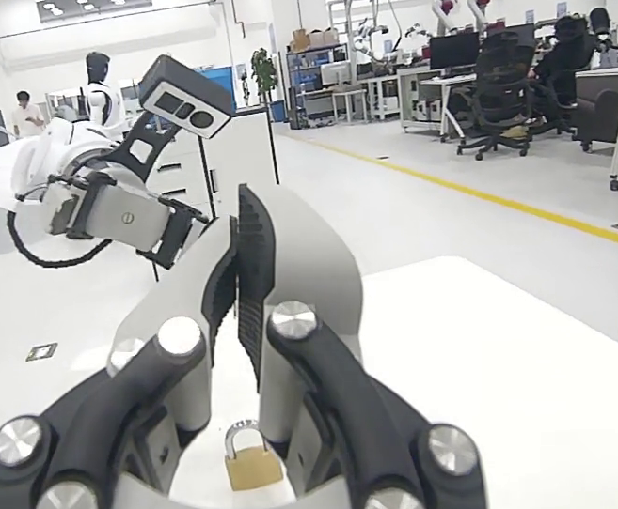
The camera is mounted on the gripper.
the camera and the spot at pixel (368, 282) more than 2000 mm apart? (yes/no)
No
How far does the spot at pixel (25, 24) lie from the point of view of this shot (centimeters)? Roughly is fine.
559
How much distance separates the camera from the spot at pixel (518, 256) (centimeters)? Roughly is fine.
245
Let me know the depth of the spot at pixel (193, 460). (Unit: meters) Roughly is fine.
0.42
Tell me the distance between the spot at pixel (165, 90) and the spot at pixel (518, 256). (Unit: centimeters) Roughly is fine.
244
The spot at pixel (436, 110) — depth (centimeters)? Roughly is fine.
569
